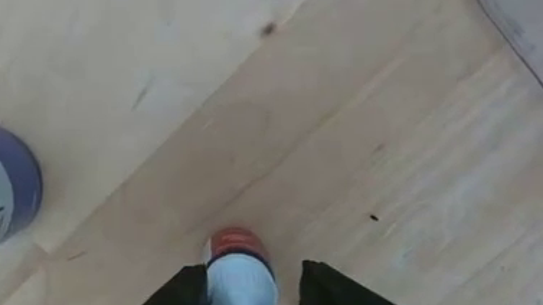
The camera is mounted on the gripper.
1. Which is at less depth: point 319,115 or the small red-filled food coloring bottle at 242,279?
The small red-filled food coloring bottle at 242,279 is nearer the lens.
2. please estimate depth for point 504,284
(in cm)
Around 14.6 cm.
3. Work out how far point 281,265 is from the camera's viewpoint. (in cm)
Looks like 13.9 cm.
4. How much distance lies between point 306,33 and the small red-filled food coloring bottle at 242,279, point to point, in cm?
Approximately 7.1 cm.
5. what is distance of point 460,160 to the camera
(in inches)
About 5.6 in from the camera.
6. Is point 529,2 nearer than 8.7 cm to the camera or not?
Nope.
